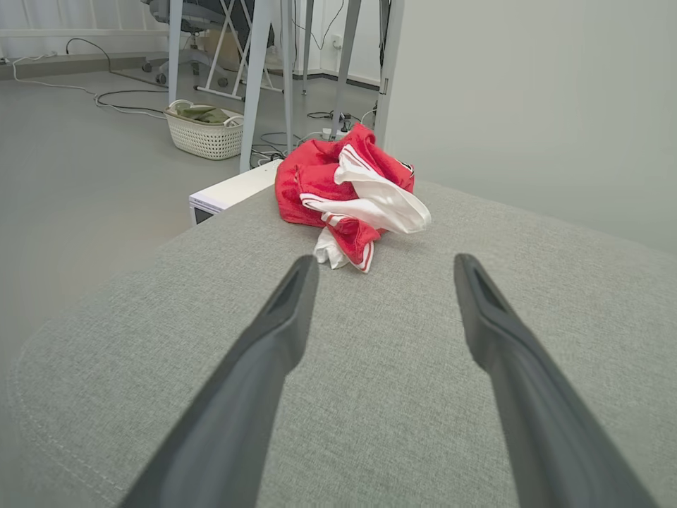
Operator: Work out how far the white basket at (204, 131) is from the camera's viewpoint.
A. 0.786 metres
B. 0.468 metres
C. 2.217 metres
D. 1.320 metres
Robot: D
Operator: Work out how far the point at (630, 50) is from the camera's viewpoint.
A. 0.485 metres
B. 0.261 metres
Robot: A
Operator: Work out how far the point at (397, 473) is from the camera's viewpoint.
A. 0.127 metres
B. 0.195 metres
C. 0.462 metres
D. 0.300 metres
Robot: B
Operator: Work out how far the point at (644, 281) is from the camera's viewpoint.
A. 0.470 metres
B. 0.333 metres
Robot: B
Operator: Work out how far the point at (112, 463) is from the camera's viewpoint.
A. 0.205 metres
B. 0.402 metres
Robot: A
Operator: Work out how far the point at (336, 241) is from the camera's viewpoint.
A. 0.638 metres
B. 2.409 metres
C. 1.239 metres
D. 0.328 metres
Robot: D
